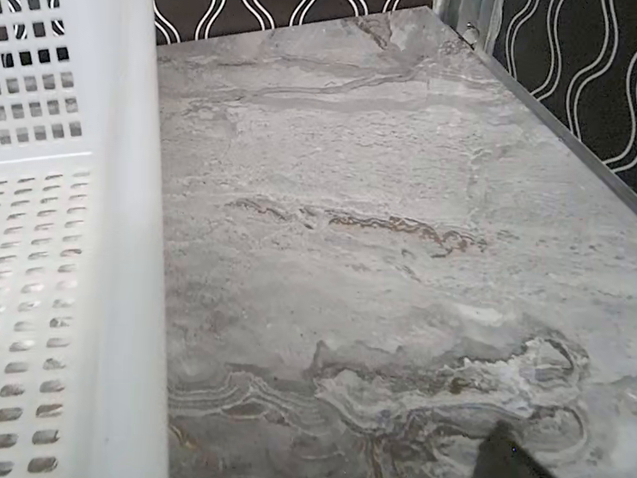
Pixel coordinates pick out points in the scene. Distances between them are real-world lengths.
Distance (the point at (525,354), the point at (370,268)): 0.066 m
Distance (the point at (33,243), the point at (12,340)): 0.053 m
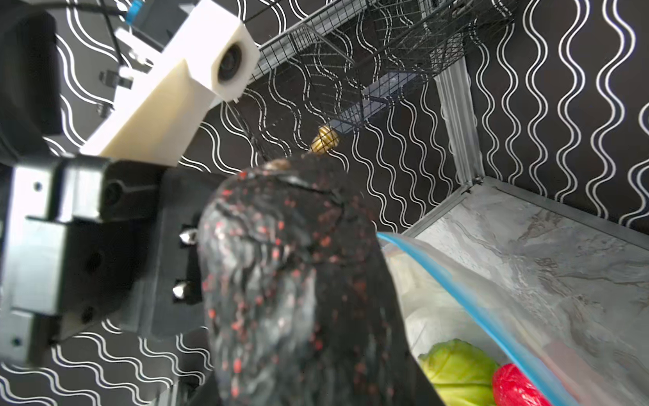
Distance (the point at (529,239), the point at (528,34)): 0.280 m
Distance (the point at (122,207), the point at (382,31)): 0.459 m
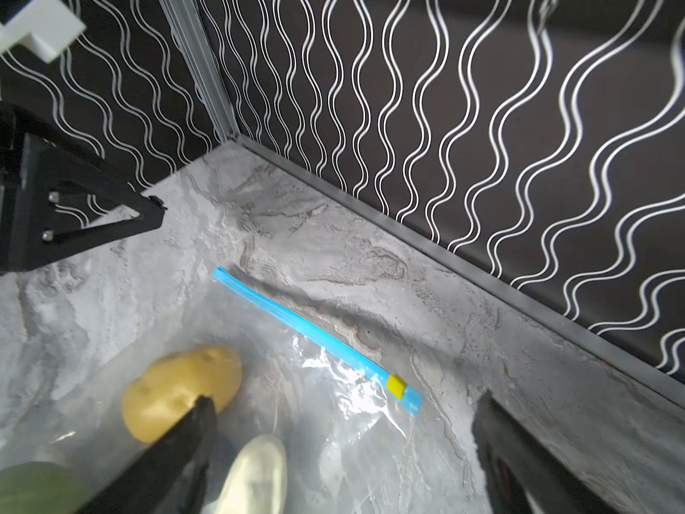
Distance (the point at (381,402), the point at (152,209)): 0.237 m
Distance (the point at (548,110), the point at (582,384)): 0.224 m
